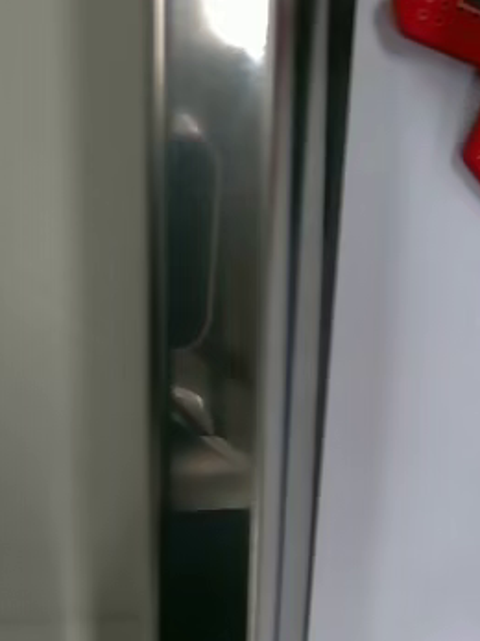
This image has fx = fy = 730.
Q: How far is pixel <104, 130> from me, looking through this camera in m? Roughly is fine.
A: approximately 0.09 meters
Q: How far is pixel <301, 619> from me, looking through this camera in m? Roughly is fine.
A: approximately 0.11 meters
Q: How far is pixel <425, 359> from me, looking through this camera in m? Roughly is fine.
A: approximately 0.10 meters
